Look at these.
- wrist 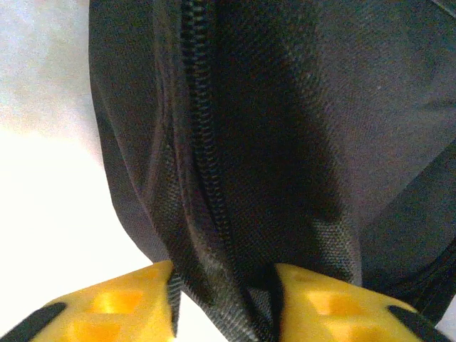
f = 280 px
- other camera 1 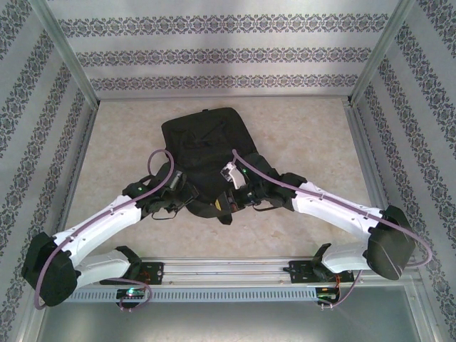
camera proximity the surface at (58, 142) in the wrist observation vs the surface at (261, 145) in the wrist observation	The surface at (261, 145) in the wrist observation.
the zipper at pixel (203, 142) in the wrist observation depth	2.6 inches.
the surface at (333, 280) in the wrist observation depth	3.0 inches.
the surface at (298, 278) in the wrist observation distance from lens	3.1 inches.
